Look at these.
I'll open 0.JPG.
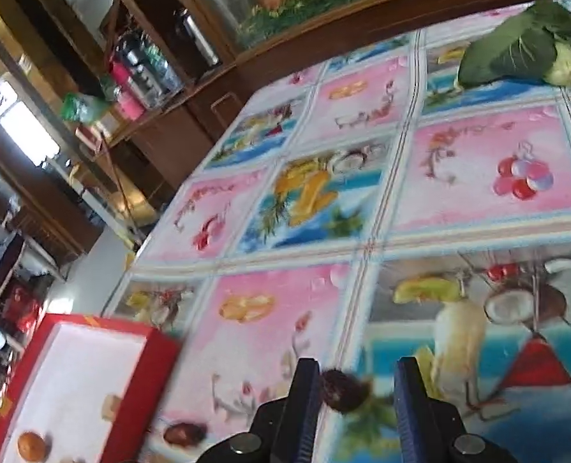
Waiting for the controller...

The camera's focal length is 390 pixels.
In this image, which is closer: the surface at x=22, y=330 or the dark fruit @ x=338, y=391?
the dark fruit @ x=338, y=391
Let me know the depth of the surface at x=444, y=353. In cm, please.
17.0 cm
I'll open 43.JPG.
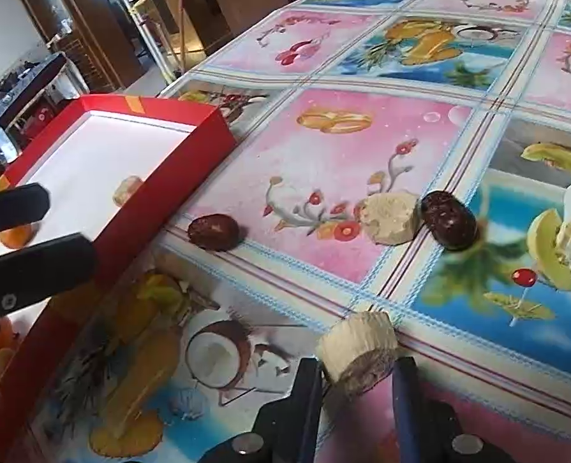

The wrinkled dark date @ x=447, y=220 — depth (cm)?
13.8 cm
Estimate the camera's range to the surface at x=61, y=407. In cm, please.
17.0 cm
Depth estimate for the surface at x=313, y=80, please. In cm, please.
28.0 cm
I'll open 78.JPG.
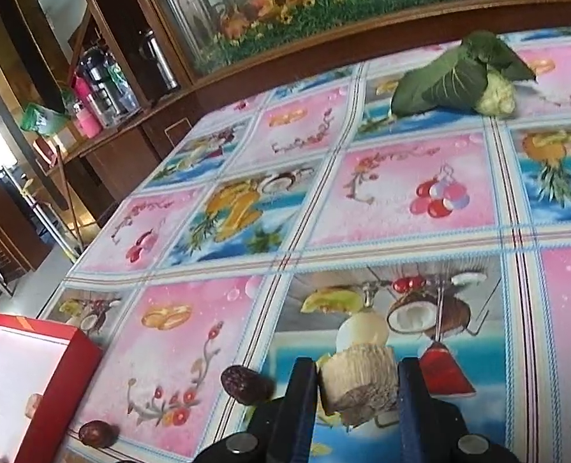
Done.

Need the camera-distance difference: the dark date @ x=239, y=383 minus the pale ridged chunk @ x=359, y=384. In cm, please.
7.5 cm
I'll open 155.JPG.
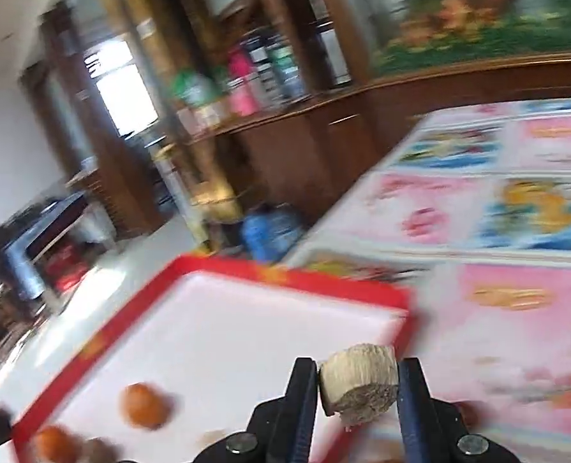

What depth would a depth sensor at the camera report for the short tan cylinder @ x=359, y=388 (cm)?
10.7 cm
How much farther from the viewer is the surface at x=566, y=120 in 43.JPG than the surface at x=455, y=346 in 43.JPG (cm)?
4.8 cm
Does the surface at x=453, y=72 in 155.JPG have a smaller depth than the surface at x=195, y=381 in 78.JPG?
no
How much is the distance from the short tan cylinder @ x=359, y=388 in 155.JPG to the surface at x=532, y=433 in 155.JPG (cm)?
11.3 cm
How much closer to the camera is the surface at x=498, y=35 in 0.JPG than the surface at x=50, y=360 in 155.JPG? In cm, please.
212.0 cm
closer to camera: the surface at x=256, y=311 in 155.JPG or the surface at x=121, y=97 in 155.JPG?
the surface at x=256, y=311 in 155.JPG
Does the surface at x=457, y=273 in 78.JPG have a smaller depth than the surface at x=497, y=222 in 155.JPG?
yes
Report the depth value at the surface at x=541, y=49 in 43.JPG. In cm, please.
22.2 cm
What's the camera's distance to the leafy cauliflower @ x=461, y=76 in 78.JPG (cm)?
30.1 cm
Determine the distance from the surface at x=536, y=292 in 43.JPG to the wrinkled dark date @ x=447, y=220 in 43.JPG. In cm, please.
4.4 cm
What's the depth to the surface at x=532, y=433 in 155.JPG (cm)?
14.2 cm
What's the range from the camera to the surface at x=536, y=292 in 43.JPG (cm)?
11.9 cm
